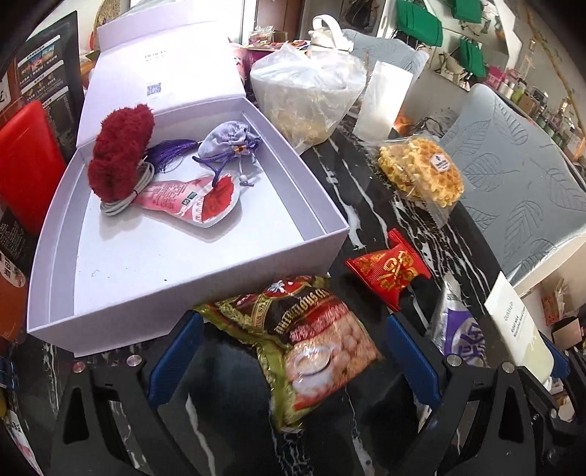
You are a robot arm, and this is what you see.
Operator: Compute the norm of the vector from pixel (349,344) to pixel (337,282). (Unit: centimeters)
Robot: I get 7.0 centimeters.
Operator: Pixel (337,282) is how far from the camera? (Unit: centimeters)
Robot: The camera is 16.8 centimeters from pixel (337,282).
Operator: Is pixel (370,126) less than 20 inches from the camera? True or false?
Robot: True
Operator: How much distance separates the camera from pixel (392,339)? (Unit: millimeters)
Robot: Estimated at 97 millimeters.
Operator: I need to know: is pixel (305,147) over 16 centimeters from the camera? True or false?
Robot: True
